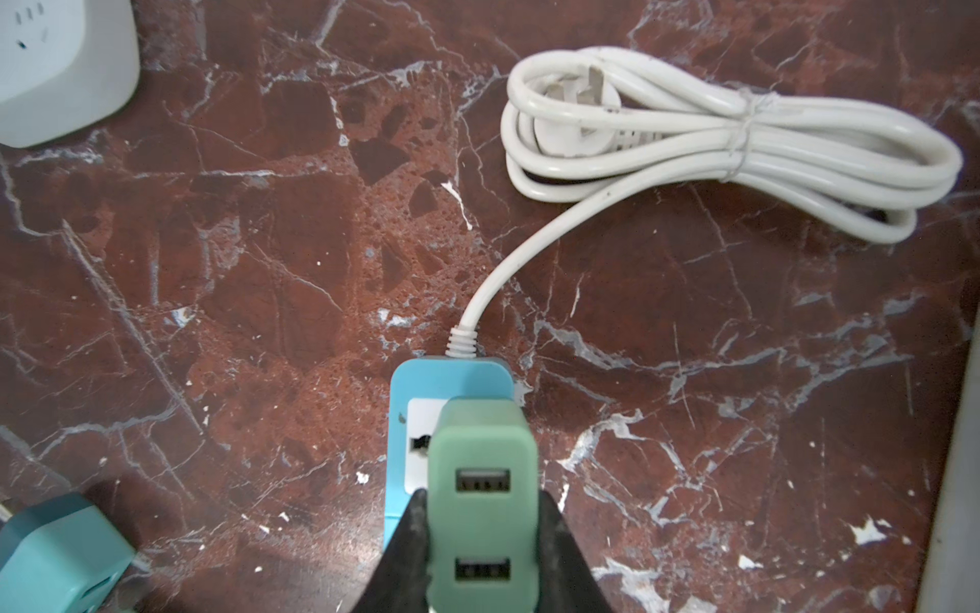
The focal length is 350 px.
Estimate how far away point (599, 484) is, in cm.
15.5
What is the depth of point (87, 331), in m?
0.186
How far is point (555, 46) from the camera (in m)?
0.177
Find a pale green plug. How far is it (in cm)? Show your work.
Pixel: (481, 448)
Edge pixels: (427, 505), (537, 505)
Size in pixels = 537 − 427 = 110 px
Physical size ≈ 2.5 cm
Depth = focal length × physical size ÷ size in pixels = 350 × 2.5 ÷ 110 = 8.0 cm
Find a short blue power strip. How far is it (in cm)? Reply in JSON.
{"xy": [434, 377], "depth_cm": 13.5}
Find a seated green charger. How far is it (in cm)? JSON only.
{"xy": [83, 541], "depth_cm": 15.7}
